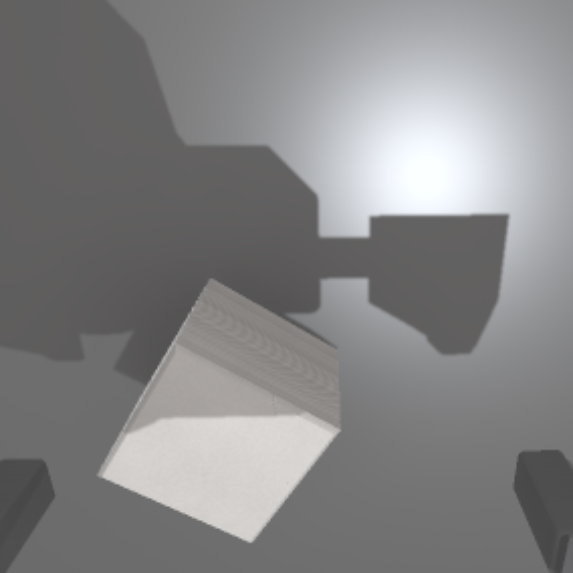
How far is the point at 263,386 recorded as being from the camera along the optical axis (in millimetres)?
107

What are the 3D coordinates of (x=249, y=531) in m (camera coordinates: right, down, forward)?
(-0.008, 0.053, 0.119)

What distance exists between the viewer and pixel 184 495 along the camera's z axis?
116 millimetres

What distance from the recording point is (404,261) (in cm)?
13.2

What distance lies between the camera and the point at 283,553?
0.552ft

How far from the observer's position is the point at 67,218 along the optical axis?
0.441 feet

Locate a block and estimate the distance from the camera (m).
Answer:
[231, 416], 0.108 m

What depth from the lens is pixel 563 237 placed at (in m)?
0.127

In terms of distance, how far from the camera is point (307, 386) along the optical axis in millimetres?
117

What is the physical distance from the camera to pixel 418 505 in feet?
0.519
